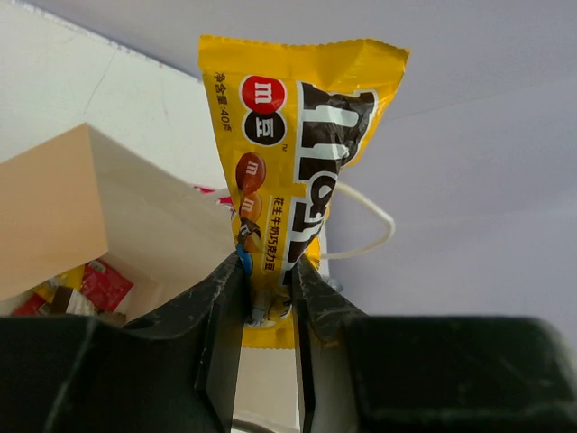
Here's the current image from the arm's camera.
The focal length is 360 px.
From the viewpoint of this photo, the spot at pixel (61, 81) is 401 mm away.
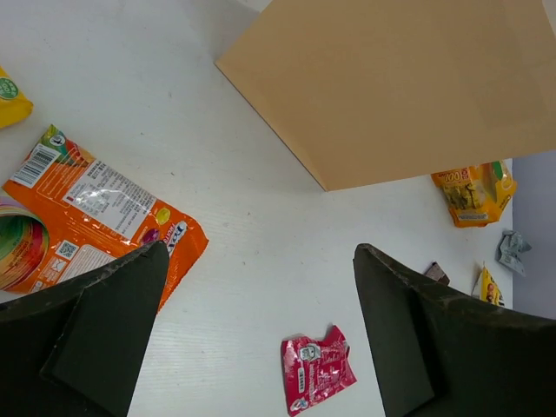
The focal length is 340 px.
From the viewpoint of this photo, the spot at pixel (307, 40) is 295 mm away.
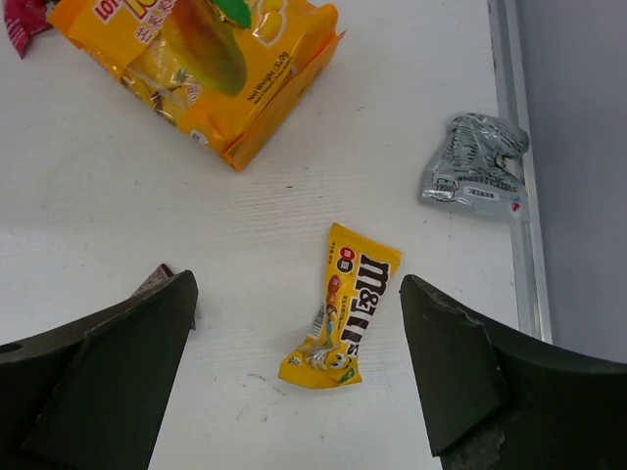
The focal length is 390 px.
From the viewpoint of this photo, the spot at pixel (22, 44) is 307 mm away.
